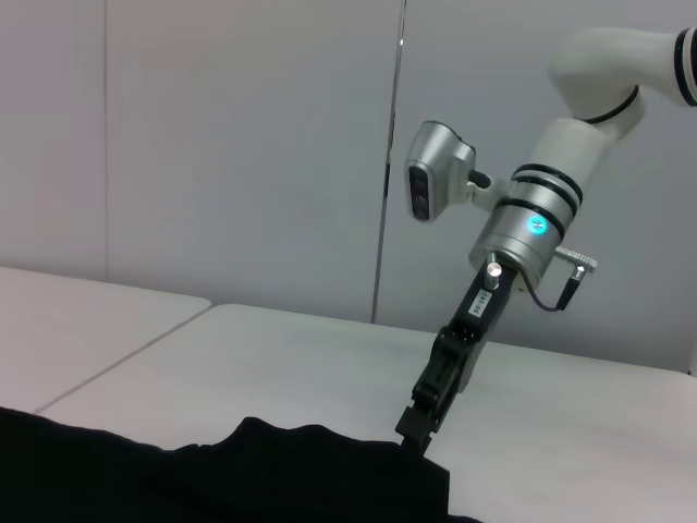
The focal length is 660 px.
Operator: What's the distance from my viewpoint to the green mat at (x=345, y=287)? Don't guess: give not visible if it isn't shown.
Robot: not visible
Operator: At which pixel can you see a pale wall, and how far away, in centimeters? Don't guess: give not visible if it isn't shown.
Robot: (x=218, y=165), 85.8 cm
